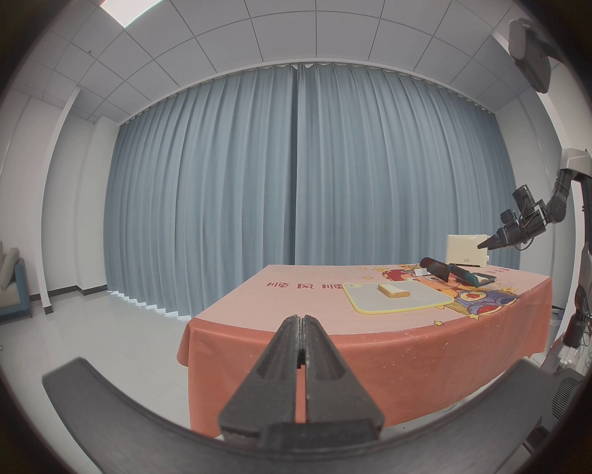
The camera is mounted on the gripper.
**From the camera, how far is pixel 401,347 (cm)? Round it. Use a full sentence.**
Measured from the camera, pixel 401,347 is 18 cm away.

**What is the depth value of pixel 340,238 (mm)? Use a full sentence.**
The z-distance from the camera to pixel 340,238 is 1270 mm.

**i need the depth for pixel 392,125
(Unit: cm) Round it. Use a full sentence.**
Along the camera's viewing axis, pixel 392,125 is 120 cm out.

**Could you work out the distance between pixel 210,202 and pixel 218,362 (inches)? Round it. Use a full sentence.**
A straight line from pixel 210,202 to pixel 218,362 would be 57 in long.

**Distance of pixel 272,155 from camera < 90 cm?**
nope

